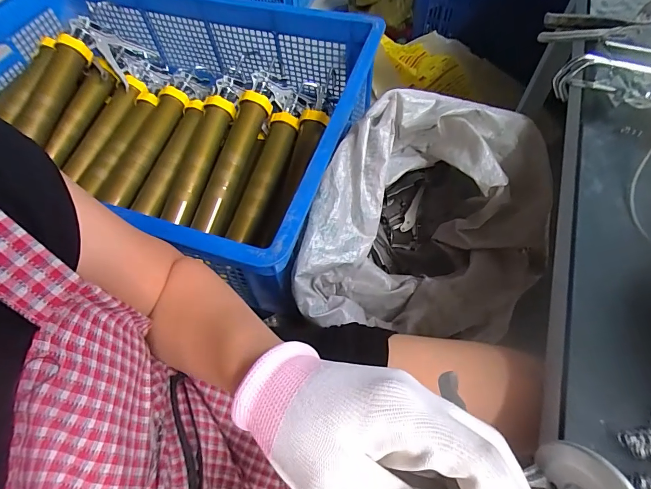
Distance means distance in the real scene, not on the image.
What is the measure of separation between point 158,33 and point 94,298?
90.7 centimetres

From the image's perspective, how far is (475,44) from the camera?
112.4cm

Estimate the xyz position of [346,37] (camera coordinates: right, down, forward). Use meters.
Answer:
(0.041, -0.412, 0.751)

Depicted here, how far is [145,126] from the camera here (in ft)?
2.64

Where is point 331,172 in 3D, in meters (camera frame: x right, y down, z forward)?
(0.009, -0.101, 0.533)

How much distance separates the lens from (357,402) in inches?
6.57

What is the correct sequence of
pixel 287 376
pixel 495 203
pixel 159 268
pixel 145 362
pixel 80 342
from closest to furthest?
pixel 287 376, pixel 80 342, pixel 145 362, pixel 159 268, pixel 495 203

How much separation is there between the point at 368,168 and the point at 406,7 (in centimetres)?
102.6

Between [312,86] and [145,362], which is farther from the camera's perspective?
[312,86]

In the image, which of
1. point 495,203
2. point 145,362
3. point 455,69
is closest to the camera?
point 145,362

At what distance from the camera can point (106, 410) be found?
220mm

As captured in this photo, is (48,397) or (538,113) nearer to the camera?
(48,397)

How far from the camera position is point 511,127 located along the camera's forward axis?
540 millimetres

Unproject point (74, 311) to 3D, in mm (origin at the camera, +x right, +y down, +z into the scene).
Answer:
(-141, 38, 211)

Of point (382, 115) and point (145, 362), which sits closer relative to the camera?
point (145, 362)

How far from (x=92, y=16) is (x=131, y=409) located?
40.47 inches

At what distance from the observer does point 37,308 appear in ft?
0.63

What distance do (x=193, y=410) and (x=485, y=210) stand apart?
45.8 cm

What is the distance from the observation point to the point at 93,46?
845mm

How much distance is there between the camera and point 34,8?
2.928 ft

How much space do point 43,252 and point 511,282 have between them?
56.6 centimetres

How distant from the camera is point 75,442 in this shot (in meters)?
0.21

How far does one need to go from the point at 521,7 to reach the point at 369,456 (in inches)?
45.48
